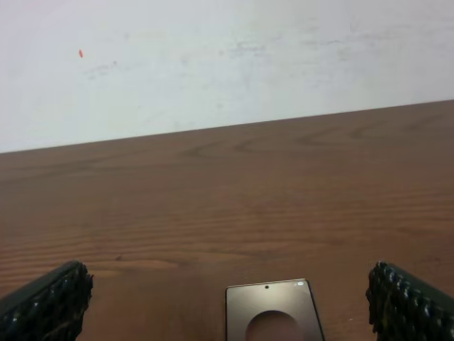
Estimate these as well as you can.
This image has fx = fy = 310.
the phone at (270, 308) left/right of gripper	Right
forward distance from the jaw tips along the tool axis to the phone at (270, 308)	4 in
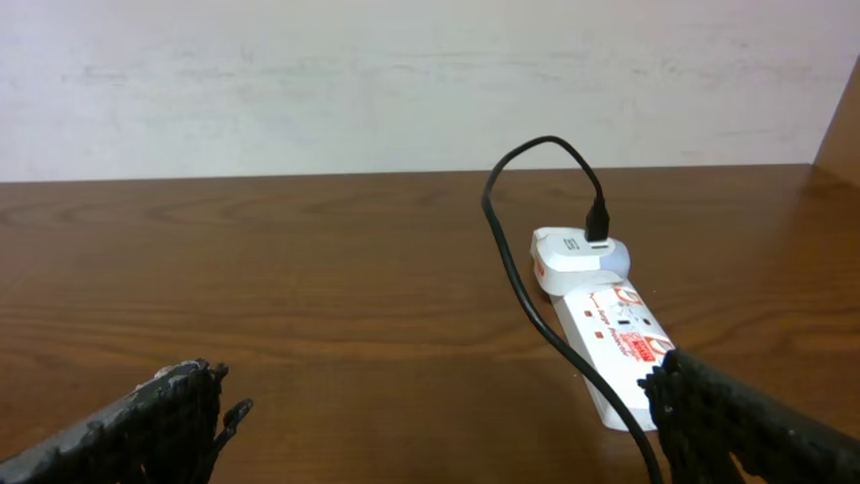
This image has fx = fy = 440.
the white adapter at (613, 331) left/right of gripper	Right
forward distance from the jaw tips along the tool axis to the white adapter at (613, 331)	7 in
